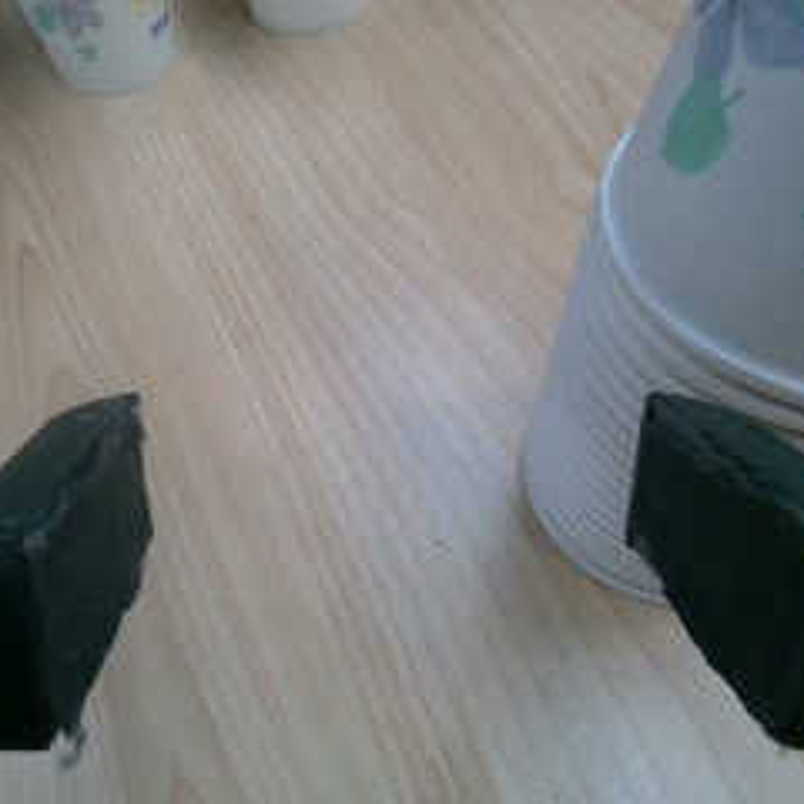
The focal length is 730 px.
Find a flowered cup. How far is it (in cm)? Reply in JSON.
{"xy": [108, 38], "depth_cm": 28.4}
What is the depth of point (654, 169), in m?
0.104
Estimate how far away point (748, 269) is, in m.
0.092
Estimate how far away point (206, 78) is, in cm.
30.1
